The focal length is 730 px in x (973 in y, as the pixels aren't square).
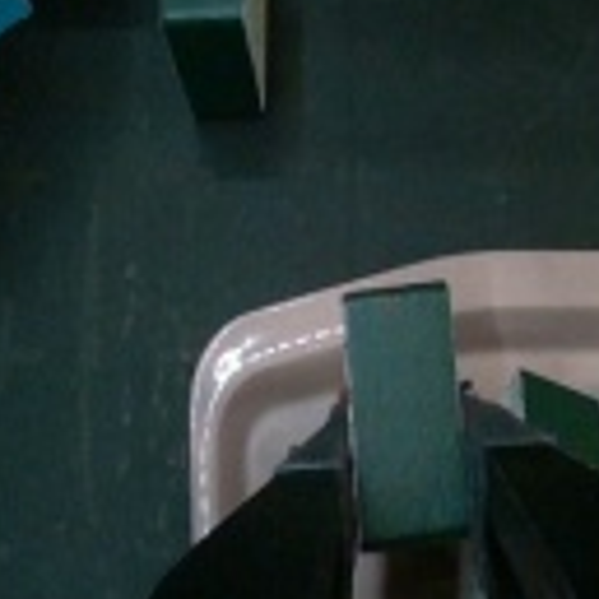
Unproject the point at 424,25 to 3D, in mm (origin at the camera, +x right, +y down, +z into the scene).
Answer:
(38, -62, 218)

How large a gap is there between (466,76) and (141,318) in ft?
0.349

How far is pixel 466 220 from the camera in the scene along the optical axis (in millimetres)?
202

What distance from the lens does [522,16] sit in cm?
21.6

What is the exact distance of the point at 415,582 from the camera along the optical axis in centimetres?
18.0

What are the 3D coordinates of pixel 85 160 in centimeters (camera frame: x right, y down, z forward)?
(-6.0, -2.9, 21.6)

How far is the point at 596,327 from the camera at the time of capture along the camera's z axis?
18.5cm

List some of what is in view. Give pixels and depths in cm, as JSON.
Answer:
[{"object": "plate", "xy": [285, 378], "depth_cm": 18.9}]

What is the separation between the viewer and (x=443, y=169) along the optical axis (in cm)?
20.6

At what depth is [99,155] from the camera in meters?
0.216

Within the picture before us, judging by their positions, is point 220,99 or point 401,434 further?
point 220,99

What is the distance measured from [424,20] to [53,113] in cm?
11.0

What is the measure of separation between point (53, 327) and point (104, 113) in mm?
49

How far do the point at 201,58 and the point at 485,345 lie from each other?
9.3cm

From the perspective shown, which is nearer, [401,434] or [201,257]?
[401,434]

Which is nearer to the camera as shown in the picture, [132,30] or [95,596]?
[95,596]

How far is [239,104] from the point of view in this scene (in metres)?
0.209

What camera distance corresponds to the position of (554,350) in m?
0.189
